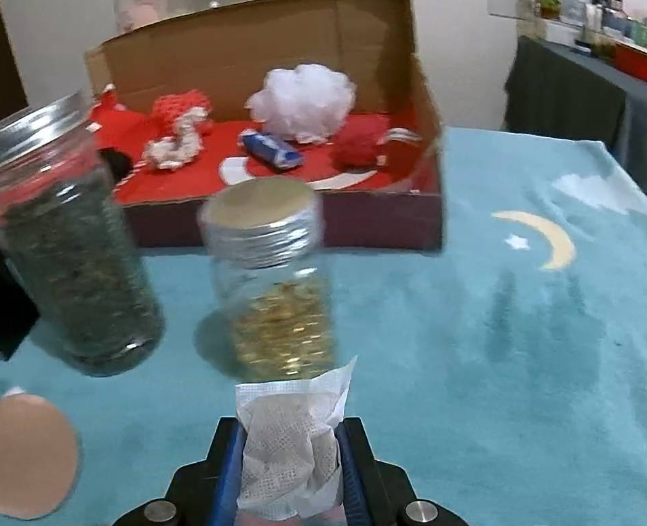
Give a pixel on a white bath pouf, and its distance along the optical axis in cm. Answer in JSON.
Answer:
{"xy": [308, 102], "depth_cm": 35.1}

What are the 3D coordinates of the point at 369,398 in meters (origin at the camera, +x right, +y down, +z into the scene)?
(0.019, 0.053, 0.161)

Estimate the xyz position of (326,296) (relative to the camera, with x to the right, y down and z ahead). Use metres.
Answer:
(0.001, 0.012, 0.156)

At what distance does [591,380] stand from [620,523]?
6.8 centimetres

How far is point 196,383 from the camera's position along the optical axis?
0.567ft

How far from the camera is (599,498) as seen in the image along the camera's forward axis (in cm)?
11.1

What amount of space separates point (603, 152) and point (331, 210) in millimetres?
320

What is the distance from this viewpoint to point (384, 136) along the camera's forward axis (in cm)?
30.1

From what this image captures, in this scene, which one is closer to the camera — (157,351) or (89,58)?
(157,351)

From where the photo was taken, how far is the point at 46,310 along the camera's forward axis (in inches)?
6.06

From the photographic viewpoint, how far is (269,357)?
0.513 feet

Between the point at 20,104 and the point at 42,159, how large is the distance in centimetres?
177.0

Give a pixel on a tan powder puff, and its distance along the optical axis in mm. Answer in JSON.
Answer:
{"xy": [24, 459], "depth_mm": 121}

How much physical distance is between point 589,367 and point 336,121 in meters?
0.287

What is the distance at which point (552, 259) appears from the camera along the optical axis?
0.743 feet

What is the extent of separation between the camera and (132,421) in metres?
0.158

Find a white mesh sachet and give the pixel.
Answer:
[291, 442]

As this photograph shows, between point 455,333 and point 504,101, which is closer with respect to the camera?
point 455,333

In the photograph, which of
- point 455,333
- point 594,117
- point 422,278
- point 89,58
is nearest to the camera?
point 455,333

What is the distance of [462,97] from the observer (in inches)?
47.61
